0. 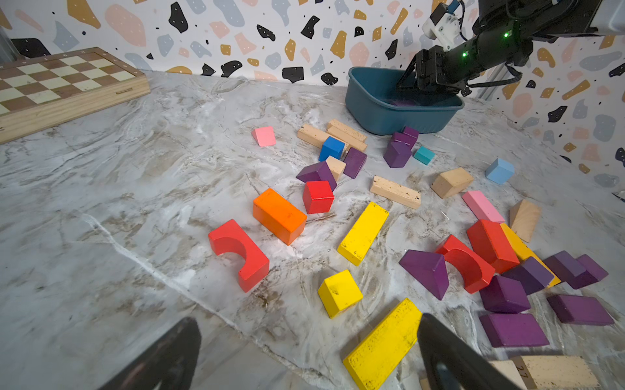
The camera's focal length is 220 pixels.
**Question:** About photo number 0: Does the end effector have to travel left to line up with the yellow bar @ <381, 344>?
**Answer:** No.

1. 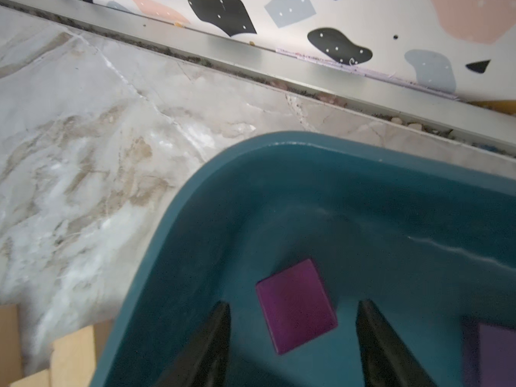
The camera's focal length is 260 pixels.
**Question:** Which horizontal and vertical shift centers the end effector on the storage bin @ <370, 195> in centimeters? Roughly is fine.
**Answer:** Needs 3 centimetres to the right and 2 centimetres up to point at the storage bin @ <370, 195>.

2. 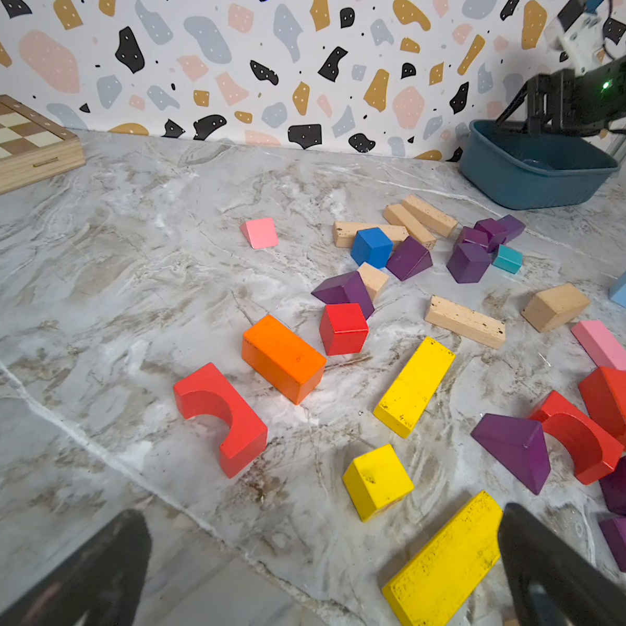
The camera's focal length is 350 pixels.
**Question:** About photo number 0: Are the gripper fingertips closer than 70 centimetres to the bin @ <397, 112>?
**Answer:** Yes.

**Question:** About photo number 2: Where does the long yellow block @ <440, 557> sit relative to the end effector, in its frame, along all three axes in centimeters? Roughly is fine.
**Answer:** 6 centimetres to the right, 11 centimetres down and 6 centimetres forward.

